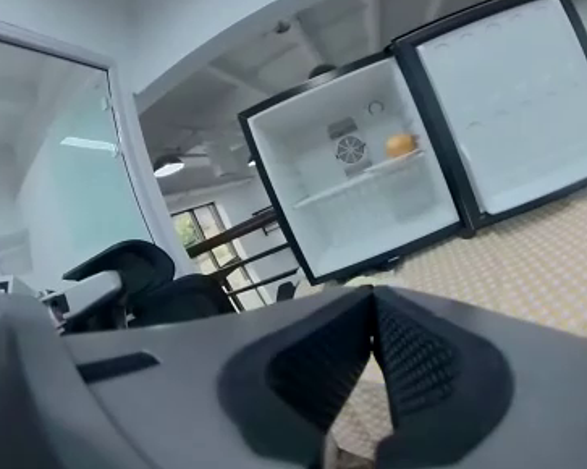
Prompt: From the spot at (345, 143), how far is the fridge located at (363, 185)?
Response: 14.2 cm.

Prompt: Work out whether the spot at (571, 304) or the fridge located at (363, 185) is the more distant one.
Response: The fridge located at (363, 185).

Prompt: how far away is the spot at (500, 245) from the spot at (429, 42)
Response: 44.3 cm.

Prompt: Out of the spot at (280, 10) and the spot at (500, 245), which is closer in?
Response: The spot at (500, 245).

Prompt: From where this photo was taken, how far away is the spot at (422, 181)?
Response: 65.0 cm.

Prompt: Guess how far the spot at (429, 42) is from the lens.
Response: 32.1 cm.

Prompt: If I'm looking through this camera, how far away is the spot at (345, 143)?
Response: 68.8 cm.

